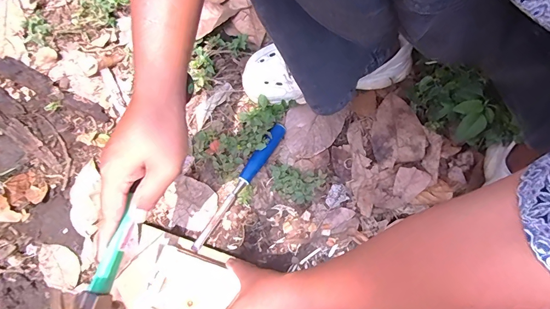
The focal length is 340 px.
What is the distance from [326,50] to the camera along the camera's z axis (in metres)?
0.395

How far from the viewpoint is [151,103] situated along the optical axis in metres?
0.299

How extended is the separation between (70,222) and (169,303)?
21.1cm

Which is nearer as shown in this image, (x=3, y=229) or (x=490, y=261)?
(x=490, y=261)

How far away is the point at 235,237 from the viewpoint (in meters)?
0.521

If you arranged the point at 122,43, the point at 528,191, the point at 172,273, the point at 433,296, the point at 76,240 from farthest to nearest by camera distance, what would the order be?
the point at 122,43 → the point at 76,240 → the point at 172,273 → the point at 433,296 → the point at 528,191

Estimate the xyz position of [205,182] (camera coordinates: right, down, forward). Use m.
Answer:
(-0.110, 0.044, 0.543)

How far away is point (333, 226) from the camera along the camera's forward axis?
0.517 metres

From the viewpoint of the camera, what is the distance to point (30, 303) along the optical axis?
0.491 meters

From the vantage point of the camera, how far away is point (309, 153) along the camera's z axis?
0.542 meters

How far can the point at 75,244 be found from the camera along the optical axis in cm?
51.7

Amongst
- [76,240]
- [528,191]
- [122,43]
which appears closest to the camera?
[528,191]

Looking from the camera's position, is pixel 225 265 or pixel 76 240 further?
pixel 76 240

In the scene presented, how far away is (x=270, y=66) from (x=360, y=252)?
0.340 meters

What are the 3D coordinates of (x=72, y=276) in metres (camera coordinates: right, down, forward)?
(-0.292, 0.177, 0.497)

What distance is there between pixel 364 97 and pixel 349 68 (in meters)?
0.147

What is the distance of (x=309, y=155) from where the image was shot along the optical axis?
542 mm

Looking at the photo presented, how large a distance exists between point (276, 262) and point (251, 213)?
0.081 m

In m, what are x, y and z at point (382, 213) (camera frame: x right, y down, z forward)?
(0.164, 0.091, 0.527)

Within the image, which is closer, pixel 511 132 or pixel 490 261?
pixel 490 261

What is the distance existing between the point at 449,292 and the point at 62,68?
651mm

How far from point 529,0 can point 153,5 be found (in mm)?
275

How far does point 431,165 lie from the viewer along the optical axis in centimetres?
52.7
